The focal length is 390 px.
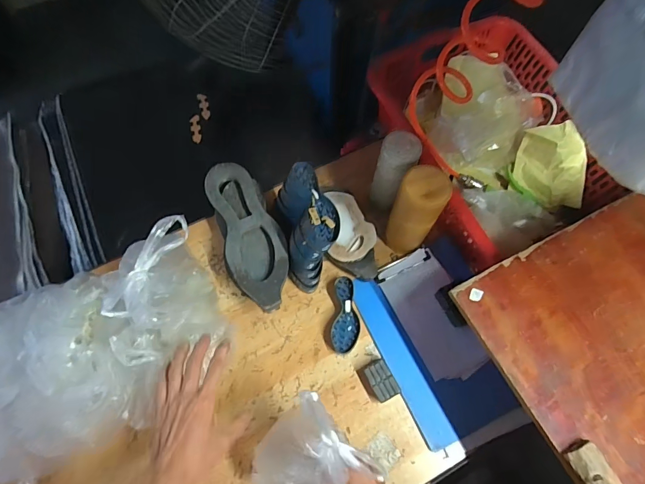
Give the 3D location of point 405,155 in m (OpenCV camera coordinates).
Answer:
(0.137, -0.142, 0.637)

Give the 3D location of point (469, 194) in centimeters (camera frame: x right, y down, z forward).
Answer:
(27.6, -8.9, 72.9)

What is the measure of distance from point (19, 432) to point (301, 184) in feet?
1.713

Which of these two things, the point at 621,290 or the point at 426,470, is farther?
the point at 426,470

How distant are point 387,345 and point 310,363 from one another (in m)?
0.142

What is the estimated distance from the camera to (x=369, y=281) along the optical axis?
2.433ft

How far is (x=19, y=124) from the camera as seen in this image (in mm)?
1445

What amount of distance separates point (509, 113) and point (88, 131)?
4.531 ft

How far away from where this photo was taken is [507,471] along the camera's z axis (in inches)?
48.10

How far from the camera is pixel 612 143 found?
0.318 m

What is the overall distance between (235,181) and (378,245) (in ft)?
1.006

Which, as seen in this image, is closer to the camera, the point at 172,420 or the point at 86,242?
the point at 172,420

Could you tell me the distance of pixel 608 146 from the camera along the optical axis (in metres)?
0.322

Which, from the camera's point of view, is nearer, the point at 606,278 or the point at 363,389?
the point at 606,278

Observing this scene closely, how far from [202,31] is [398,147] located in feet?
1.352

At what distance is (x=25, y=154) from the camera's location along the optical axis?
1.395 meters

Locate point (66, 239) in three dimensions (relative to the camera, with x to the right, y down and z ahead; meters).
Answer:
(-0.854, -0.009, 1.293)

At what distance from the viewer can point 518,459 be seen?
1196 mm

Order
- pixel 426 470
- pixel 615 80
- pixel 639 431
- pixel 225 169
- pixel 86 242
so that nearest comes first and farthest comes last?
pixel 615 80 → pixel 639 431 → pixel 426 470 → pixel 225 169 → pixel 86 242

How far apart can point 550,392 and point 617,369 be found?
0.302ft

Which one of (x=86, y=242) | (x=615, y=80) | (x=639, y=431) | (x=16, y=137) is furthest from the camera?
(x=16, y=137)

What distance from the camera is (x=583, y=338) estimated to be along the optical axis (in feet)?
1.619

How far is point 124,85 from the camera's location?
5.001ft
